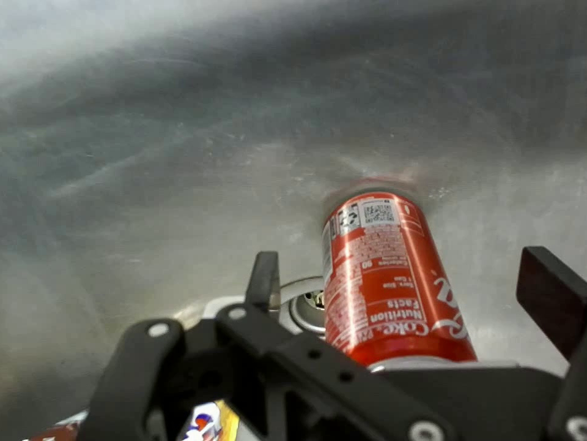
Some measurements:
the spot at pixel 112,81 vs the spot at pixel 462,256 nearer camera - the spot at pixel 112,81
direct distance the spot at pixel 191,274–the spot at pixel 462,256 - 14.5 centimeters
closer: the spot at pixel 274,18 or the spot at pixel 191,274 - the spot at pixel 274,18
